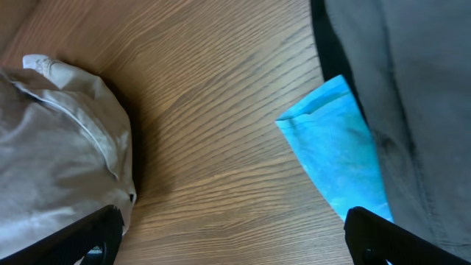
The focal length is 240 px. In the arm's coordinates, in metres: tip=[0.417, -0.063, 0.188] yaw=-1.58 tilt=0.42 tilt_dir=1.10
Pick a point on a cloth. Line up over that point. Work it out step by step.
Cloth: pixel (66, 154)
Spot straight below the gripper: (298, 125)
Error right in the image ~ -0.233 m
Error up in the image ~ -0.031 m
Image right, in the arm's axes = (cos(yaw), sin(yaw)) = (cos(-1.58), sin(-1.58)) = (-0.009, -1.000)
Image up, in the arm's axes = (-sin(yaw), cos(yaw)) = (1.000, -0.009)
Move = error right * image right + error up * image up = -0.233 * (-0.009, -1.000) + (-0.031) * (1.000, -0.009) = (-0.029, 0.233) m
Target = tip + move = (0.417, -0.063) + (-0.029, 0.233) = (0.388, 0.170) m
Length of the move = sqrt((-0.029)**2 + 0.233**2) = 0.235 m
Lined up before the move (within 0.02 m)? 0.235 >= 0.02, so no
